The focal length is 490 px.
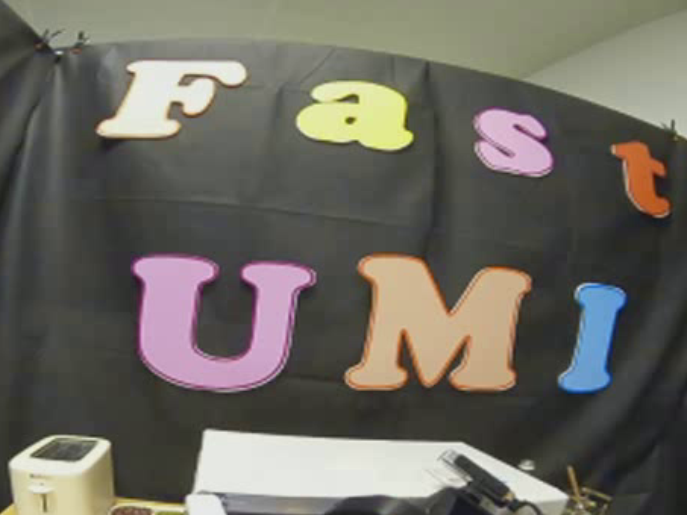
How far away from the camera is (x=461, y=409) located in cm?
79.3

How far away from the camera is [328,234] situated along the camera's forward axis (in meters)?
0.813

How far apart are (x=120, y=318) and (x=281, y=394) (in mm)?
301

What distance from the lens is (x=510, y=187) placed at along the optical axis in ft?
2.916

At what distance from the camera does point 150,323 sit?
2.366ft

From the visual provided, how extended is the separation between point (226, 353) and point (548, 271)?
621mm

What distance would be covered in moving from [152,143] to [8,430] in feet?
2.040

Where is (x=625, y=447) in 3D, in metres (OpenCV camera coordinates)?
(0.619, 0.404, 0.824)

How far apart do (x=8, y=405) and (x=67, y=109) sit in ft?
1.989

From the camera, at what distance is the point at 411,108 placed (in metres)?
0.888

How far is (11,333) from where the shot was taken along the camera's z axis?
2.147 feet

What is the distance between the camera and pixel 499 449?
2.641 ft

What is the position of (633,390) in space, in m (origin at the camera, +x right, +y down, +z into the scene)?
(0.623, 0.271, 0.852)

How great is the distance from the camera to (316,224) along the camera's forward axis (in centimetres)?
81.0

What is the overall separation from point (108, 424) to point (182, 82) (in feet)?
2.288

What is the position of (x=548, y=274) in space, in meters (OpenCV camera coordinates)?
(0.397, 0.022, 0.881)

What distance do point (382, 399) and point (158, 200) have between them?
53.2 cm

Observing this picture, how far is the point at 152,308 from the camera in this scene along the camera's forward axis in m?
0.726
